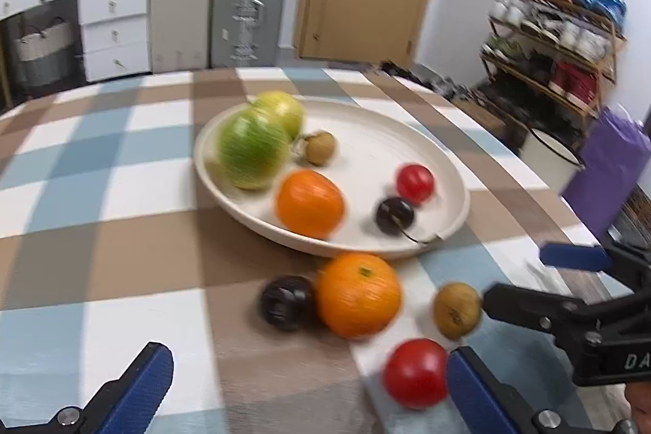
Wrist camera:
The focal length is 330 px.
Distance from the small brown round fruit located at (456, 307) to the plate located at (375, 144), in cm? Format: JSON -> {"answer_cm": 19}
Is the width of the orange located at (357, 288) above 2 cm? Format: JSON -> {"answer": true}
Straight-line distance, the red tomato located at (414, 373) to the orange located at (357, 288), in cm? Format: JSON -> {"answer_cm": 4}
